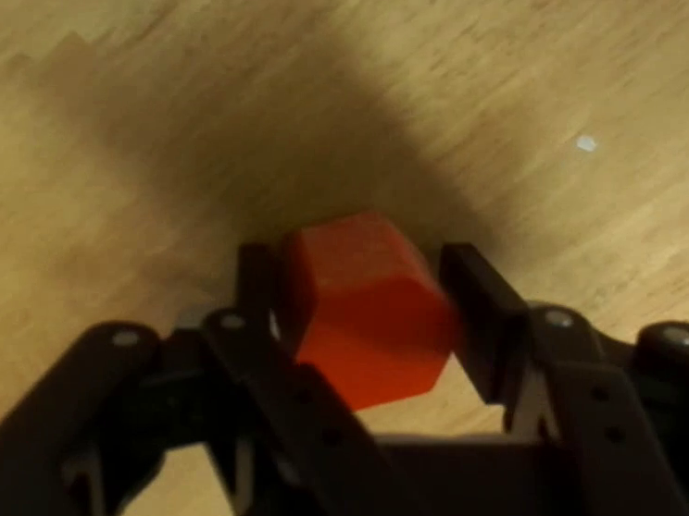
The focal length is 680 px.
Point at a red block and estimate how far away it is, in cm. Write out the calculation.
Position in the image: (370, 326)
Edge pixels: (341, 218), (390, 402)
Size in pixels = √((390 - 341)² + (402 - 218)²) = 190 px
Actual size ≈ 4.3 cm
Depth = focal length × actual size / size in pixels = 680 × 4.3 / 190 = 15.4 cm
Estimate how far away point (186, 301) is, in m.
0.171
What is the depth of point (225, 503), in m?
0.211
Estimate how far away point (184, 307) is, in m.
0.173
